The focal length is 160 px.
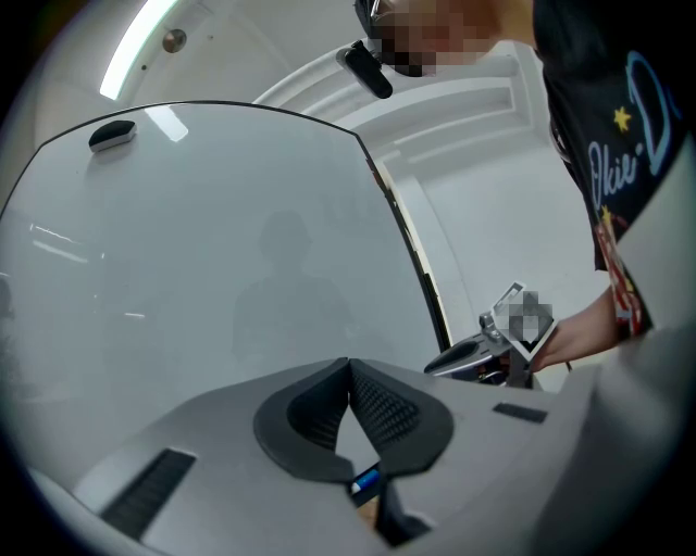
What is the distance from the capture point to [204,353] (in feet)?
0.49

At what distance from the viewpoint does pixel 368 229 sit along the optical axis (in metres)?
0.35

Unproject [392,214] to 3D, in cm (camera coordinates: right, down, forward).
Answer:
(12.2, -17.5, 42.3)

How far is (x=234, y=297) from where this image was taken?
0.19m

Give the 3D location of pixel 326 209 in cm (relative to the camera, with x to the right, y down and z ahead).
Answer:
(-4.1, -13.8, 31.0)

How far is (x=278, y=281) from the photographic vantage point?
0.22 metres

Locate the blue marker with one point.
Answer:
(367,478)

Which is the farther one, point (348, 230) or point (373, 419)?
point (348, 230)

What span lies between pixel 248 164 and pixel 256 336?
0.31m

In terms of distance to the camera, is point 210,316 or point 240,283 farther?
point 240,283

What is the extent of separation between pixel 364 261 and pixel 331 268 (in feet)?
0.26

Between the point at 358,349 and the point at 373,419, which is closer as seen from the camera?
the point at 373,419

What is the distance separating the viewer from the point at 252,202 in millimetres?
235

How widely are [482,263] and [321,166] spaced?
70.6cm

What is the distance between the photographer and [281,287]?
22.3 centimetres

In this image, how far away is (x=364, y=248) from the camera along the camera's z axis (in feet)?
1.08

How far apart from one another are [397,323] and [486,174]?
0.87 meters

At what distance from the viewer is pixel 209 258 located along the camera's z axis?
181 millimetres
